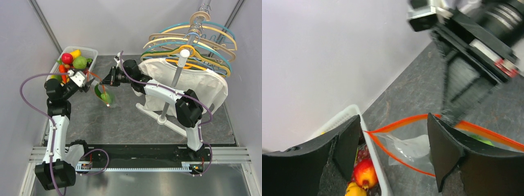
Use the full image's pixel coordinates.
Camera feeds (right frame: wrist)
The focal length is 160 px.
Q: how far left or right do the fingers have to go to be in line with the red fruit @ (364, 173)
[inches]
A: left: 3.0 inches
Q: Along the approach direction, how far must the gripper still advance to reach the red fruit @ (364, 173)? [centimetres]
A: approximately 3.1 centimetres
